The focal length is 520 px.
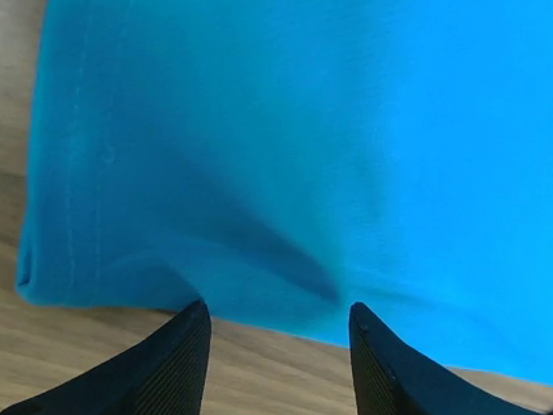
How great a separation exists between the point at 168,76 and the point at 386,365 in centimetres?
7.5

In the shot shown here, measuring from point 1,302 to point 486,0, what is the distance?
0.14 m

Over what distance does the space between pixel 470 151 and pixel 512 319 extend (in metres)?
0.08

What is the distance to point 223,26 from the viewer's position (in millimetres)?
112

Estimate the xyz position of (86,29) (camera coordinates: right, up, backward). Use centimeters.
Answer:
(-3.8, 3.5, -10.7)

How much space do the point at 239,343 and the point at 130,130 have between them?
0.258ft

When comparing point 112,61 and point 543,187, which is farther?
point 543,187

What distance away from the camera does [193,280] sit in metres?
0.14

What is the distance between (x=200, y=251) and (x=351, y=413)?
0.343 feet

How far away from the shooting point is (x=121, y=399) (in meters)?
0.08

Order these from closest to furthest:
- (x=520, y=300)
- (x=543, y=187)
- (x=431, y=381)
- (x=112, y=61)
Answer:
1. (x=431, y=381)
2. (x=112, y=61)
3. (x=543, y=187)
4. (x=520, y=300)

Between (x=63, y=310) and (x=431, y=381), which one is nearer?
(x=431, y=381)

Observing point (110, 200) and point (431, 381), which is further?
point (110, 200)

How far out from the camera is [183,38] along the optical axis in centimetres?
11.1

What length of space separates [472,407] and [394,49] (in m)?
0.08

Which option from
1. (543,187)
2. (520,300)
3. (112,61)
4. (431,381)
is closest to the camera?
(431,381)

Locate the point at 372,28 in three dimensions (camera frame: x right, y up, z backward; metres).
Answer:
(0.022, 0.041, -0.121)

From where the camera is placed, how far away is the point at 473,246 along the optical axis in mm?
162

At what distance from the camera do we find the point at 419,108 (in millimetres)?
133

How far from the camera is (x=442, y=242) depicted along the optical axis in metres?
0.16

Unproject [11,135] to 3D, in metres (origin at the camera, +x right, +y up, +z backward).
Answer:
(-0.058, 0.015, -0.116)

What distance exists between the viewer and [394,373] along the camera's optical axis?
90 millimetres

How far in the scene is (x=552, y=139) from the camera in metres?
0.15
